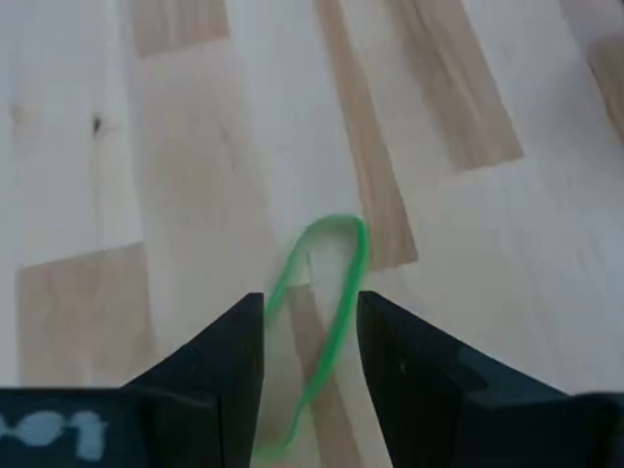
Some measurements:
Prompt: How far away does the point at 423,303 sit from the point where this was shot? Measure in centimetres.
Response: 14

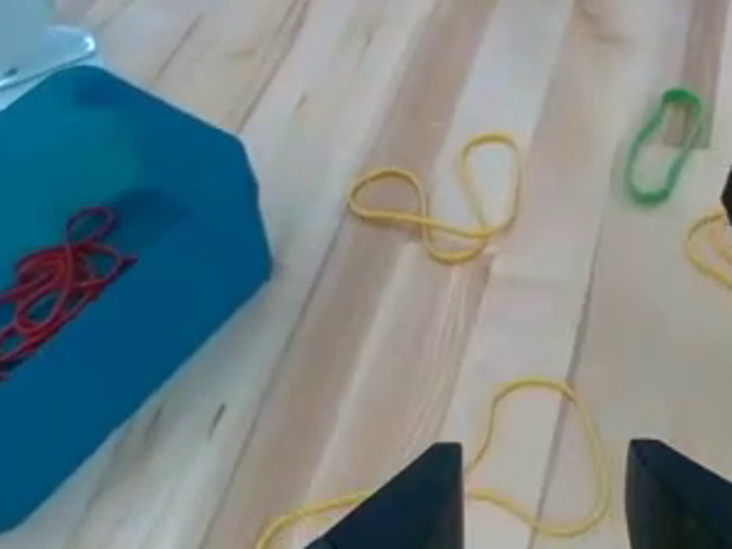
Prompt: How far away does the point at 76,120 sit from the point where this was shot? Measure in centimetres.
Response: 40

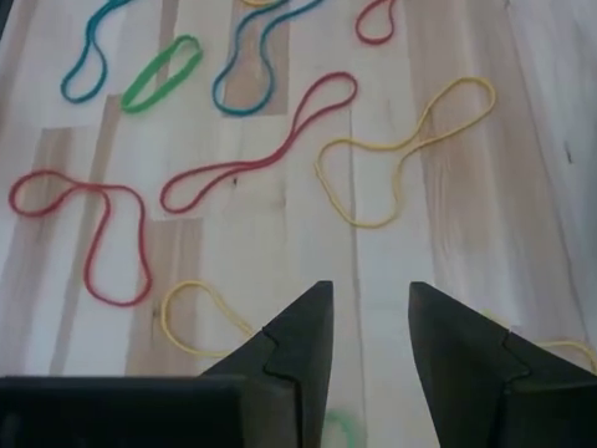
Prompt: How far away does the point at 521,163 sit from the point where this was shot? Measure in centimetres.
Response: 25

